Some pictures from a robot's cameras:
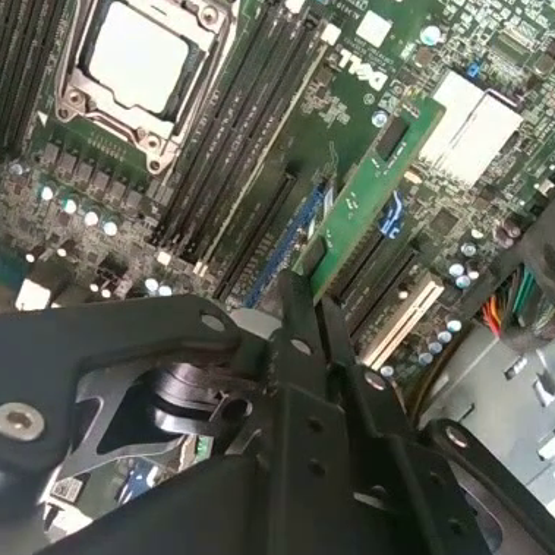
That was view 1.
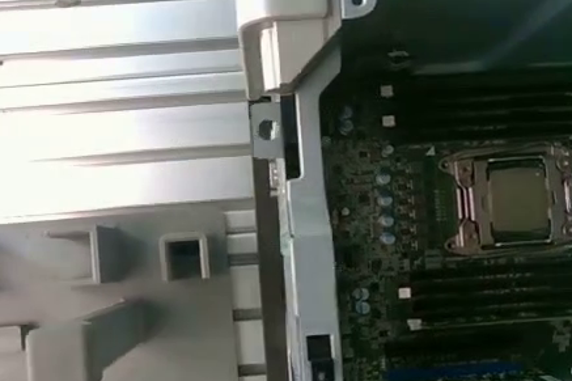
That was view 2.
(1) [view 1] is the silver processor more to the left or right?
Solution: Left
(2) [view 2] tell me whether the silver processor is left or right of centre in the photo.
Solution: Right
